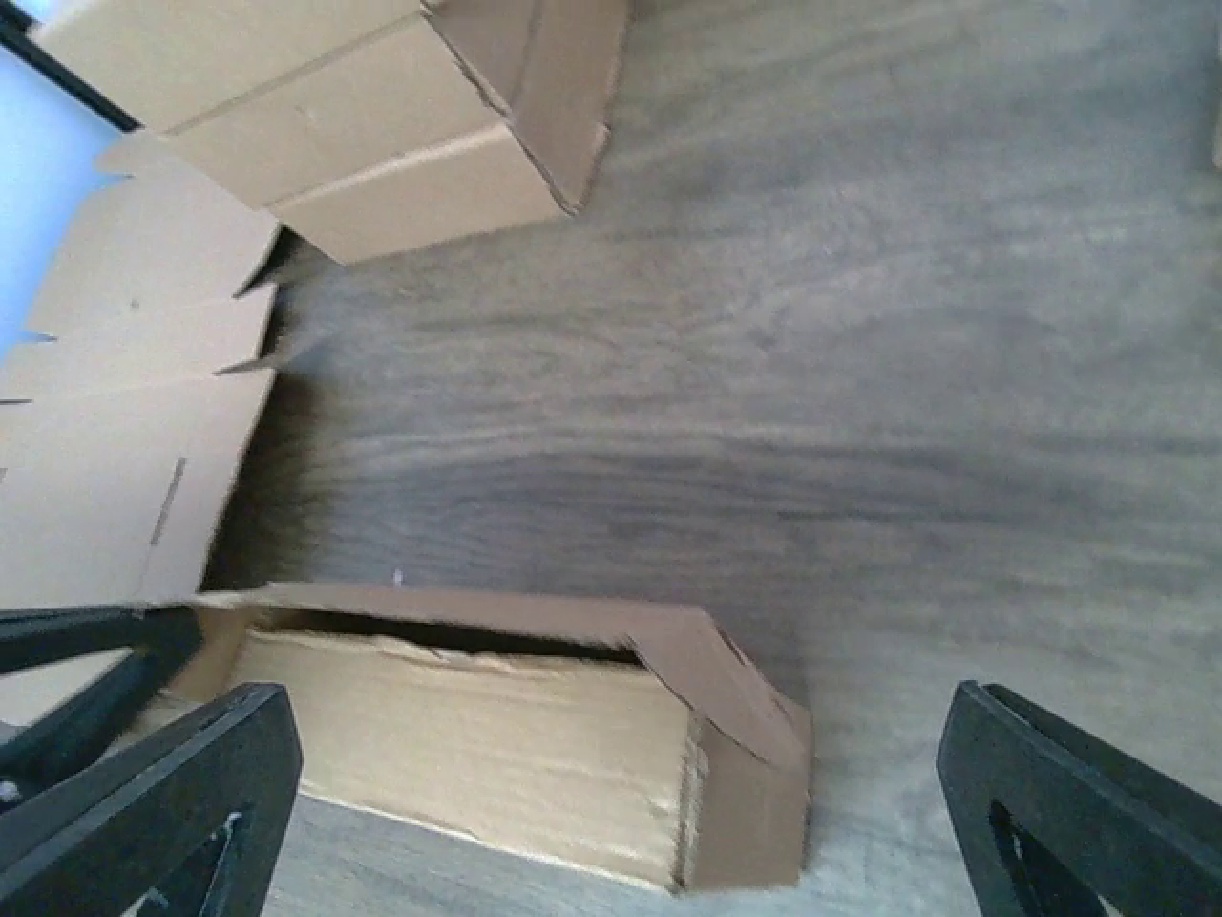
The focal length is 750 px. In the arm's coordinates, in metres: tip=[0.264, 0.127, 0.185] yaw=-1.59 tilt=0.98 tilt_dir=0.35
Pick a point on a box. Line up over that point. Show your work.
Box: pixel (596, 736)
Spot straight below the gripper: (877, 782)
Error right in the image ≈ -0.046 m
Error up in the image ≈ 0.007 m
Image right, in the arm's axes = (cos(yaw), sin(yaw)) = (cos(-1.59), sin(-1.59)) = (-0.019, -1.000)
Image up, in the arm's axes = (-sin(yaw), cos(yaw)) = (1.000, -0.019)
Move = error right · image right + error up · image up = -0.046 · (-0.019, -1.000) + 0.007 · (1.000, -0.019) = (0.008, 0.046) m
New position = tip + move = (0.264, 0.127) + (0.008, 0.046) = (0.272, 0.173) m
Distance to move = √(0.008² + 0.046²) = 0.047 m
Already lined up (within 0.02 m)? 0.047 ≥ 0.02, so no
